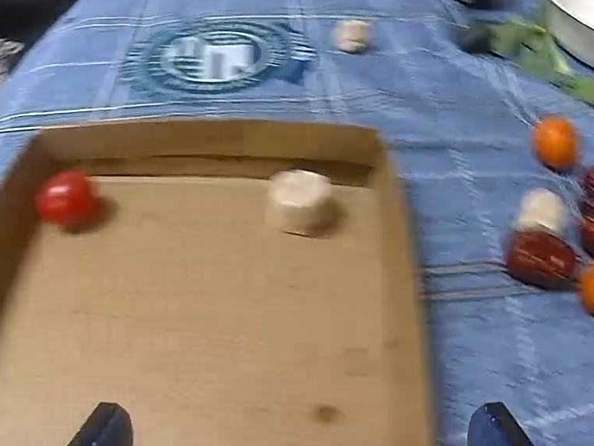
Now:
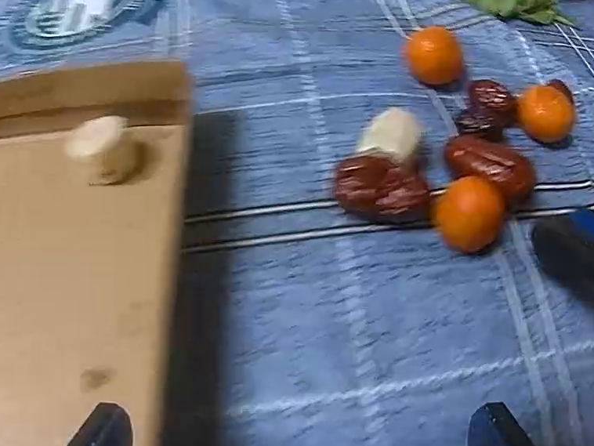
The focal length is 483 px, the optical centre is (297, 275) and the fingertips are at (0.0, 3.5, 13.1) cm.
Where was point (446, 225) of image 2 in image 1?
[592, 291]
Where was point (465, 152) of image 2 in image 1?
out of view
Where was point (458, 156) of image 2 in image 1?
out of view
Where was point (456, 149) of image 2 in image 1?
out of view
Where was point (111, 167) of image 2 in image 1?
[316, 220]
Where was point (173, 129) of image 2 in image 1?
[356, 190]
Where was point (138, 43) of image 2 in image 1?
[293, 101]
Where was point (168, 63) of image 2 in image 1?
[360, 128]
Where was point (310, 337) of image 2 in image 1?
[500, 377]
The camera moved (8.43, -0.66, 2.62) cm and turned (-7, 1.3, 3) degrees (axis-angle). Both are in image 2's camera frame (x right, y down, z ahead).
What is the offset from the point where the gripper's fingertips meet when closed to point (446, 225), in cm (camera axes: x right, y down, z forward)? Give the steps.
Same point in image 1: (592, 291)
Lens distortion: too large to triangulate
Estimated depth ≈ 19.0 cm
Right of the camera ≈ 6.1 cm
Down from the camera ≈ -2.1 cm
Offset = (right, down, depth) - fingertips = (6.1, -2.1, 19.0) - (0.0, 3.5, 13.1) = (6.1, -5.6, 5.9) cm
Would closing now pinch that exact spot? no
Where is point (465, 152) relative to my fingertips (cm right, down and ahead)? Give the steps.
Same point in image 1: out of view, so can't triangulate
Estimated depth ≈ 20.4 cm
Right of the camera ≈ 7.6 cm
Down from the camera ≈ -5.6 cm
Offset = (right, down, depth) - fingertips = (7.6, -5.6, 20.4) - (0.0, 3.5, 13.1) = (7.6, -9.1, 7.3) cm
Would closing now pinch that exact spot? no
